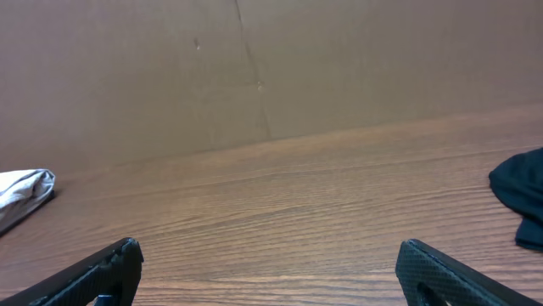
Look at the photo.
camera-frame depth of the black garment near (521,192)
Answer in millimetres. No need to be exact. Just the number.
321
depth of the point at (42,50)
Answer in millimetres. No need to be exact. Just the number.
605
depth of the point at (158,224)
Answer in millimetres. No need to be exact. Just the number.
446
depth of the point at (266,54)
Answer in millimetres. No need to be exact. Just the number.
561
